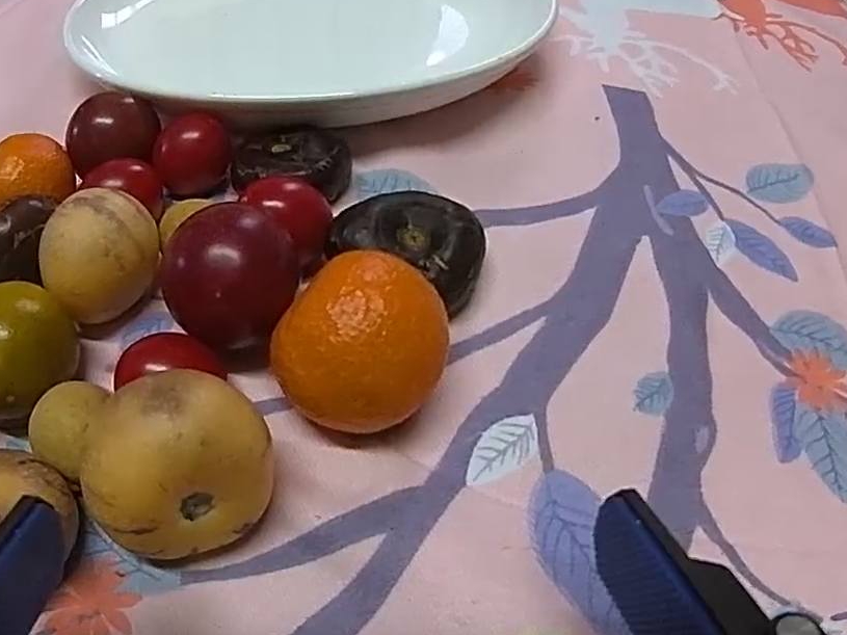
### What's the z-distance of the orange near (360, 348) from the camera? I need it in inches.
5.8 inches

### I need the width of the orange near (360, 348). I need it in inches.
1.6 inches

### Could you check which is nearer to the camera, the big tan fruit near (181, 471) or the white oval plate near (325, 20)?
The big tan fruit

